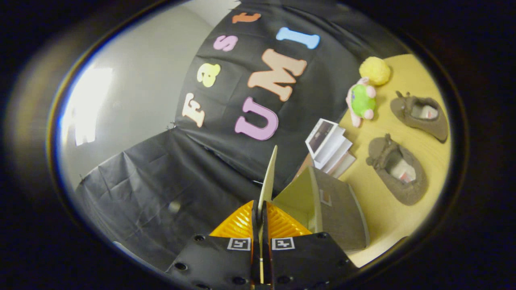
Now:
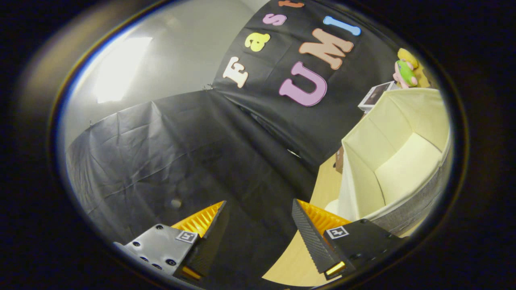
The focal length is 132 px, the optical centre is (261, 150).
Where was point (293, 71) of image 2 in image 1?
[245, 109]
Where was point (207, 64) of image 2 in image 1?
[166, 101]
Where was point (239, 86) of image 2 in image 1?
[199, 125]
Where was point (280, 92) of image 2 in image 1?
[236, 130]
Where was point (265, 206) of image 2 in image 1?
hidden
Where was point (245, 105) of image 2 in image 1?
[207, 144]
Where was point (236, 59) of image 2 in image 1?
[191, 95]
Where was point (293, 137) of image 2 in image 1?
[255, 168]
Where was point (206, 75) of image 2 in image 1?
[167, 110]
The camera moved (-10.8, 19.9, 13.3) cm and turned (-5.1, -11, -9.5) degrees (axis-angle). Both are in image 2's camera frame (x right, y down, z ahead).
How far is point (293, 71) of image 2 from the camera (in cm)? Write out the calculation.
Match in image 1: (245, 109)
Lens distortion: too large to triangulate
Depth ≈ 75.1 cm
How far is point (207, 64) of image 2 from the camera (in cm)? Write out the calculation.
Match in image 1: (166, 101)
Lens distortion: too large to triangulate
Depth ≈ 98.6 cm
